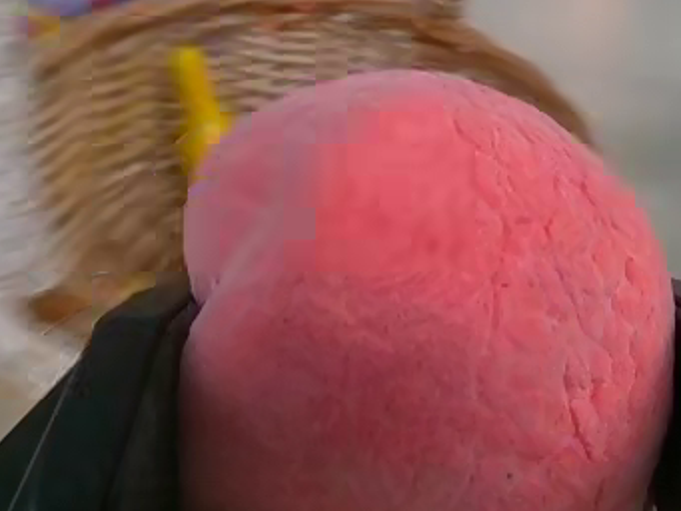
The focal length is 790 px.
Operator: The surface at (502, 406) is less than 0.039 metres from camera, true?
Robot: No.
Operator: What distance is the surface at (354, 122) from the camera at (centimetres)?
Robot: 8.0
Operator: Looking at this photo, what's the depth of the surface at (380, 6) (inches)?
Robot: 12.0
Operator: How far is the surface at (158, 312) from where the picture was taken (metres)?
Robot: 0.083
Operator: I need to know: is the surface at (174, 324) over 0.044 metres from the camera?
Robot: Yes.
